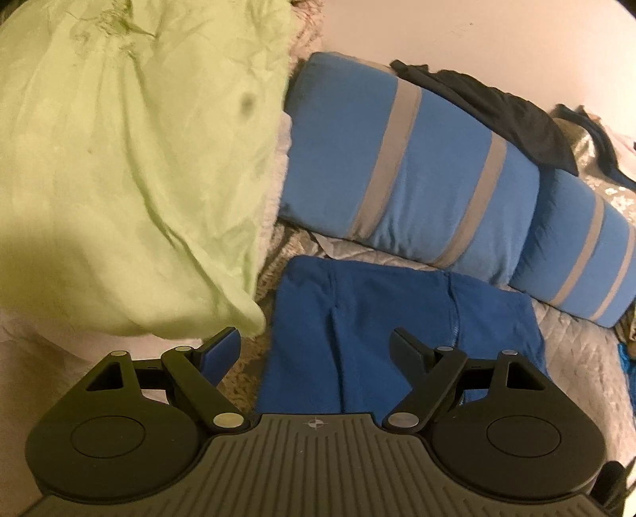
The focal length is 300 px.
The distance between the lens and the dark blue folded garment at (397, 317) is 38 centimeters.
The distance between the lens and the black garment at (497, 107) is 44 centimeters.
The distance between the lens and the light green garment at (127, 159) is 13 centimeters.
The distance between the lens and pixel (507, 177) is 46 centimeters.
